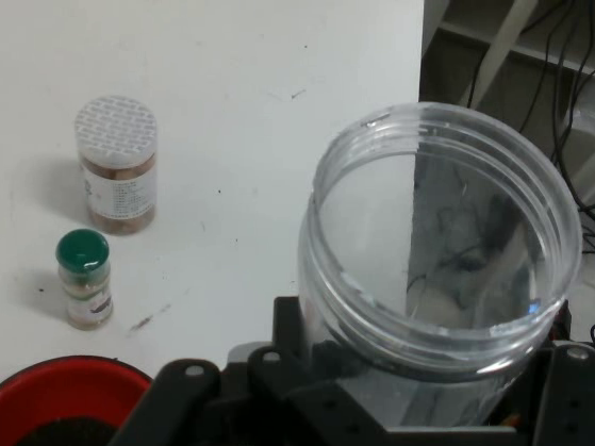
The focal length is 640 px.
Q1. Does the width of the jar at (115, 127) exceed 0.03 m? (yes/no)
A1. Yes

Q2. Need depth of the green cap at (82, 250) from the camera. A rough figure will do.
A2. Approximately 19 in

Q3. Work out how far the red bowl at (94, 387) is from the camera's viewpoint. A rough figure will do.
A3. Approximately 19 in

